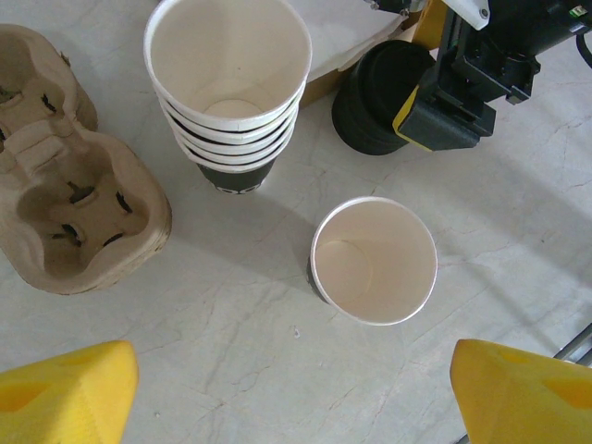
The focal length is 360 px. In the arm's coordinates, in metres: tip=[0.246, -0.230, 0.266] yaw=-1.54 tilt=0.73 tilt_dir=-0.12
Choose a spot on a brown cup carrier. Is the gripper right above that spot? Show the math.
Brown cup carrier: at (85, 212)
Where the gripper would land: (255, 333)
Gap right in the image ≈ -0.144 m
Gap up in the image ≈ 0.098 m
Image right, in the arm's axes = (cos(yaw), sin(yaw)) = (cos(-1.54), sin(-1.54)) = (0.031, -1.000)
Image up, in the arm's axes = (-sin(yaw), cos(yaw)) = (1.000, 0.031)
Move = gap right × image right + gap up × image up = -0.144 × (0.031, -1.000) + 0.098 × (1.000, 0.031) = (0.094, 0.147) m
Goal = tip + move = (0.246, -0.230) + (0.094, 0.147) = (0.340, -0.083) m
Length of the move = √(0.094² + 0.147²) = 0.174 m
Lined up (within 0.02 m)? 0.174 ≥ 0.02, so no
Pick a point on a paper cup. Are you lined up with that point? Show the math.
Paper cup: at (228, 60)
Where the gripper would land: (255, 333)
Gap right in the image ≈ -0.027 m
Gap up in the image ≈ 0.187 m
Image right, in the arm's axes = (cos(yaw), sin(yaw)) = (cos(-1.54), sin(-1.54)) = (0.031, -1.000)
Image up, in the arm's axes = (-sin(yaw), cos(yaw)) = (1.000, 0.031)
Move = gap right × image right + gap up × image up = -0.027 × (0.031, -1.000) + 0.187 × (1.000, 0.031) = (0.186, 0.033) m
Goal = tip + move = (0.246, -0.230) + (0.186, 0.033) = (0.432, -0.197) m
Length of the move = √(0.186² + 0.033²) = 0.189 m
Lined up (within 0.02 m)? 0.189 ≥ 0.02, so no
